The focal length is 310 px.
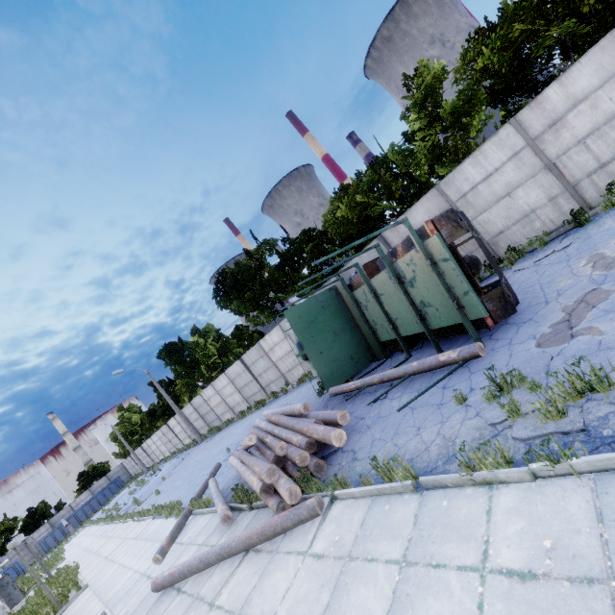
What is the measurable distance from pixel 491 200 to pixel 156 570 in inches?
623

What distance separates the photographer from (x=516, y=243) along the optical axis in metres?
10.3

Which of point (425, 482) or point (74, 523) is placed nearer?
point (425, 482)

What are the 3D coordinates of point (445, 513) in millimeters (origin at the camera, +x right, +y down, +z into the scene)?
(1702, 2544, 3795)

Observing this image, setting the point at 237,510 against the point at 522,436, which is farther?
the point at 237,510

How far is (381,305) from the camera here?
31.4 ft

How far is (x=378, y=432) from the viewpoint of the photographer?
6.76m

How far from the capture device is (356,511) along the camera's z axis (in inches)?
197

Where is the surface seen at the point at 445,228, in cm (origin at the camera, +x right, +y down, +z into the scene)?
(316, -181, 704)

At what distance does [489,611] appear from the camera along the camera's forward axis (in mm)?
2646

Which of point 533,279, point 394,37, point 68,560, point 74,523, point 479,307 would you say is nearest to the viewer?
point 479,307

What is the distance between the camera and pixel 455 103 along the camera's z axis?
38.2 ft

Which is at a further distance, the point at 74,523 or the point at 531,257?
the point at 74,523

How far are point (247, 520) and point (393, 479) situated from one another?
4580 mm

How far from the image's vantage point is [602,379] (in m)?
3.65

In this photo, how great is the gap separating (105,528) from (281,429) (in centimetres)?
2614

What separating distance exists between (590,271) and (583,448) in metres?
5.05

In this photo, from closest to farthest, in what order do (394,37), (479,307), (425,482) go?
(425,482) → (479,307) → (394,37)

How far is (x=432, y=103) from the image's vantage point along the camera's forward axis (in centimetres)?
1141

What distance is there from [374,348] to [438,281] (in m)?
5.16

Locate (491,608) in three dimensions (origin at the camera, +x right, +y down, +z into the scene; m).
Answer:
(1.59, 2.60, 2.65)

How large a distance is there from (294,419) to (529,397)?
604 cm

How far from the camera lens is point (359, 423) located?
7.87 meters
